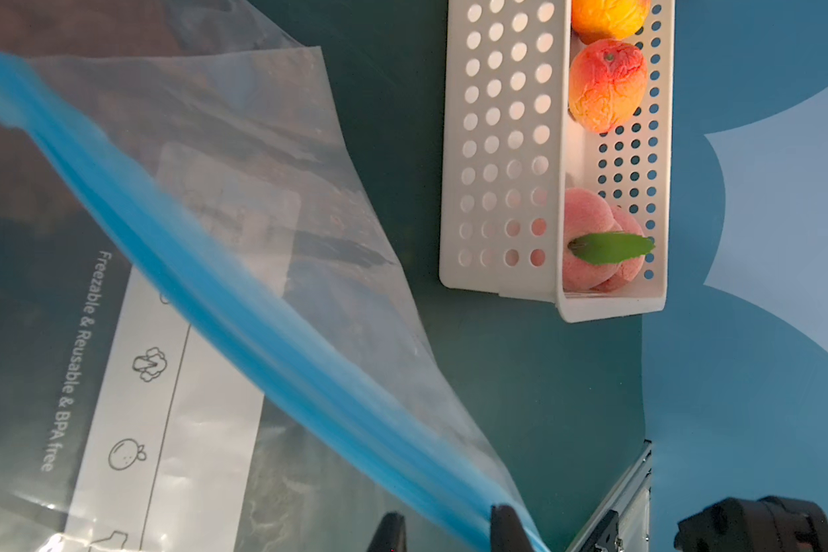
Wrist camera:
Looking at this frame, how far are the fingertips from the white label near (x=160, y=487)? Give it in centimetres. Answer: 10.7 cm
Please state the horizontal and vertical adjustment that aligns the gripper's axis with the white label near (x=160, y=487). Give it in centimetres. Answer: left: 9.4 cm / down: 3.8 cm
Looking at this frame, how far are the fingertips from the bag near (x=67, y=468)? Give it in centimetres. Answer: 11.2 cm
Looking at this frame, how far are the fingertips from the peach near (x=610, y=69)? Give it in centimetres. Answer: 36.0 cm
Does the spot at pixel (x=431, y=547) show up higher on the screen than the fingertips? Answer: no
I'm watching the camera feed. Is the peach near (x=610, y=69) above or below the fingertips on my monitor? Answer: above
